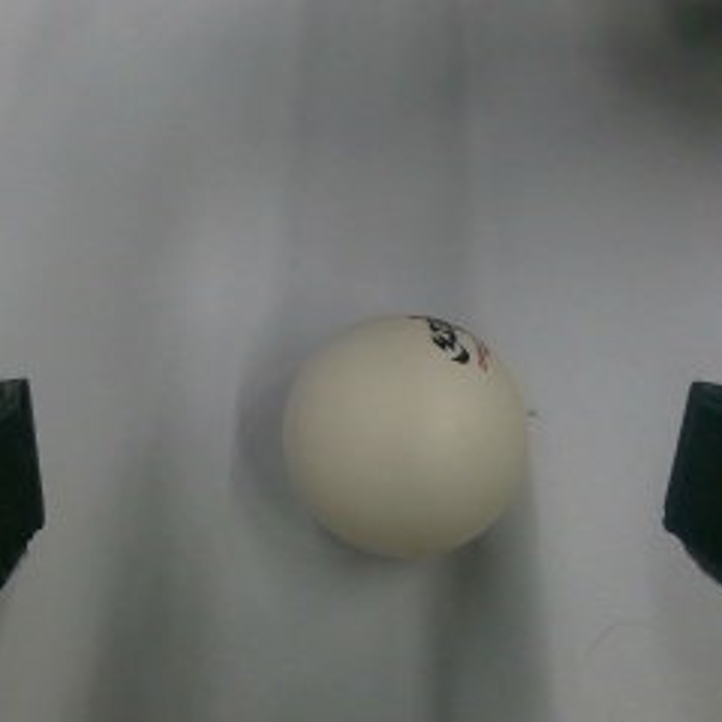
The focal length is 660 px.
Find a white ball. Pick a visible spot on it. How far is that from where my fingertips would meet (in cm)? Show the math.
Where the fingertips would meet: pixel (350, 404), depth ≈ 11.4 cm
White ball: pixel (404, 434), depth ≈ 9.5 cm
Ahead = object depth - fingertip depth = 9.5 - 11.4 = -1.9 cm
Right of the fingertips ≈ 0.6 cm
Down from the fingertips ≈ 0.3 cm
Total distance = √(ahead² + right² + down²) = √((-1.9)² + 0.6² + 0.3²) = 2.0 cm
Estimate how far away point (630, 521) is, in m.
0.13
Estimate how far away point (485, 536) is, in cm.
12.6
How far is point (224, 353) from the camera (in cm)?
13.9
